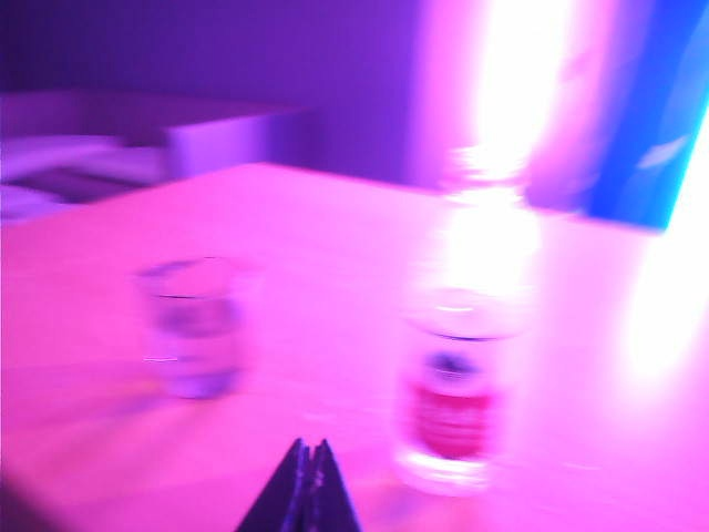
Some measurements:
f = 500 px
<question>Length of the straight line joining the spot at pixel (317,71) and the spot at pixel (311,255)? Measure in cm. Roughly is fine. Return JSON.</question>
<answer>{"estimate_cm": 165}</answer>
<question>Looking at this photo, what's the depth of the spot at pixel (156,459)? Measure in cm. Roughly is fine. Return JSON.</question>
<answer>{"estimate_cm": 36}</answer>
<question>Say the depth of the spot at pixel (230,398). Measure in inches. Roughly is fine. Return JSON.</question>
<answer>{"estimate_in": 17}</answer>
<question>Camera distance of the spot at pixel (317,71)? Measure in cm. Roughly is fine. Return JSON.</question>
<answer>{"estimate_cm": 214}</answer>
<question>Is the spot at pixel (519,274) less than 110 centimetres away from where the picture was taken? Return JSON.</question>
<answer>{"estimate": true}</answer>
